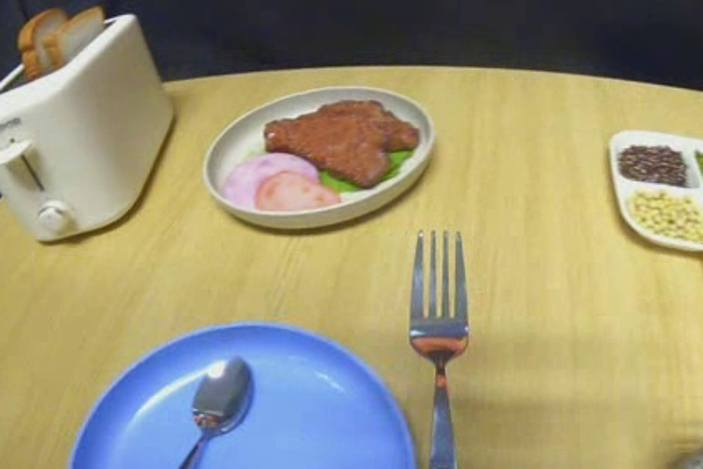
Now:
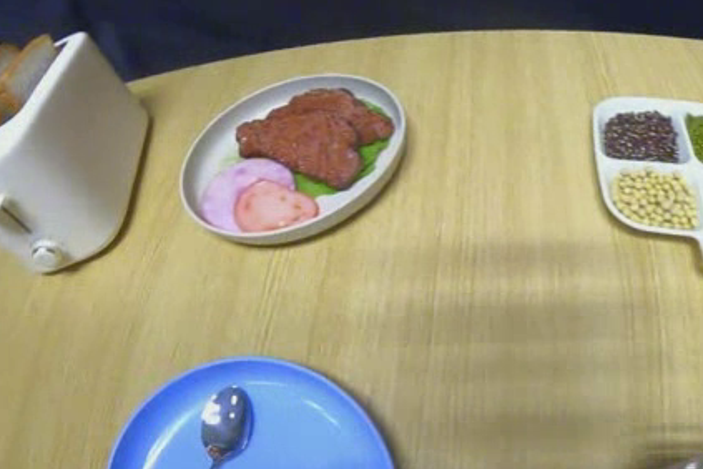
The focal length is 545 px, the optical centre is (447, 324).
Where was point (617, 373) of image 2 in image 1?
[634, 368]
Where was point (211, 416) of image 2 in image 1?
[207, 383]
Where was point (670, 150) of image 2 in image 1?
[681, 178]
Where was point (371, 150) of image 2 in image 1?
[397, 156]
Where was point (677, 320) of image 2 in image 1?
[691, 326]
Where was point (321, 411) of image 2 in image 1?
[329, 381]
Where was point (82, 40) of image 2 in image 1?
[130, 21]
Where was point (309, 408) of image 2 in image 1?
[317, 378]
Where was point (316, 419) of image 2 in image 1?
[323, 390]
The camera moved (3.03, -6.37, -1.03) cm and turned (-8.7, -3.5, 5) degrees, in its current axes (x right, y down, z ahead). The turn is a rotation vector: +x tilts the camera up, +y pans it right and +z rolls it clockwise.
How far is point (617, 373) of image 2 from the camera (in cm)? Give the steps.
Match in image 1: (634, 368)
Lens distortion: too large to triangulate
Depth by eye ≈ 32.7 cm
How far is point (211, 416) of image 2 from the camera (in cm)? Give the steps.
Match in image 1: (207, 383)
Lens distortion: too large to triangulate
Depth by eye ≈ 32.3 cm
